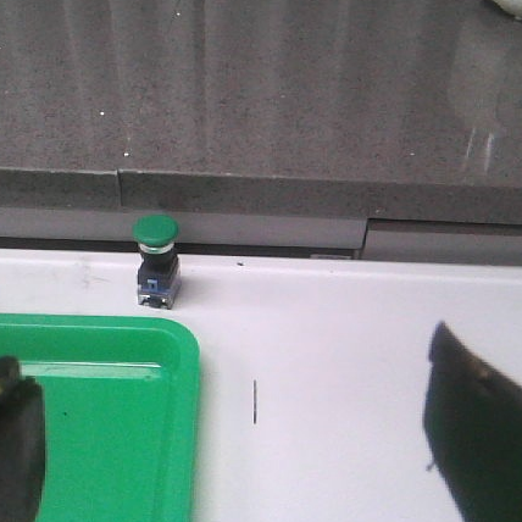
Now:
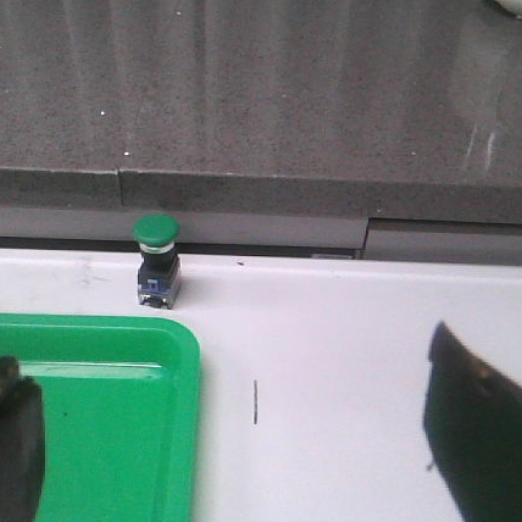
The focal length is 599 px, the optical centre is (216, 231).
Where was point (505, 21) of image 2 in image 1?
[504, 22]
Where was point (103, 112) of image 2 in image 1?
[102, 113]
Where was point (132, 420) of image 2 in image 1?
[131, 420]
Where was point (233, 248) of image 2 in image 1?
[233, 248]
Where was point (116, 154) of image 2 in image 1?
[116, 154]
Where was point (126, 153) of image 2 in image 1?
[125, 153]
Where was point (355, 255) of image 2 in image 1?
[354, 255]
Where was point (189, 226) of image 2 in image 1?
[189, 226]
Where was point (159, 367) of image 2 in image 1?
[158, 367]
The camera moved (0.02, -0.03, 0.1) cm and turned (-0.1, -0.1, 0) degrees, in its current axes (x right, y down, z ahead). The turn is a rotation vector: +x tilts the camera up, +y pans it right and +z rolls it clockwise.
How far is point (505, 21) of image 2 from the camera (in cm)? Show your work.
Same point in image 1: (504, 22)
Lens distortion: small
Without the rotation = (504, 22) rotated by (0.1, 0.1, 0) degrees = (505, 21)
Shift in x = 505 − 505 = 0 px, too small to triangulate
Depth ≈ 86.1 cm
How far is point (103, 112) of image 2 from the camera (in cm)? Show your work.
Same point in image 1: (102, 113)
Lens distortion: small
Without the rotation = (102, 113) rotated by (0.1, 0.1, 0) degrees = (103, 112)
Shift in x = 103 − 103 = 0 px, too small to triangulate
Depth ≈ 61.1 cm
